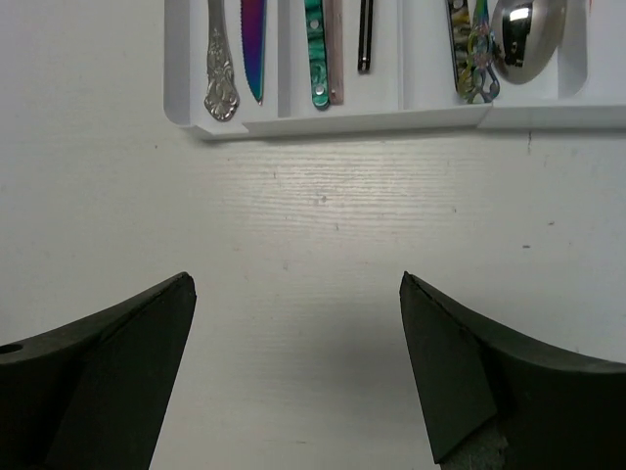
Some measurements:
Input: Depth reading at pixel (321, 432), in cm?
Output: approximately 27.6 centimetres
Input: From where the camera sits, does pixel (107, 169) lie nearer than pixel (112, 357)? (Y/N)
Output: N
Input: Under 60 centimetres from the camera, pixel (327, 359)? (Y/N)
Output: Y
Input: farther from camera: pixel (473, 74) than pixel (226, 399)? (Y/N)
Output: N
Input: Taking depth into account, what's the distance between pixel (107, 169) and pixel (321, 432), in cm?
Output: approximately 26.3 centimetres
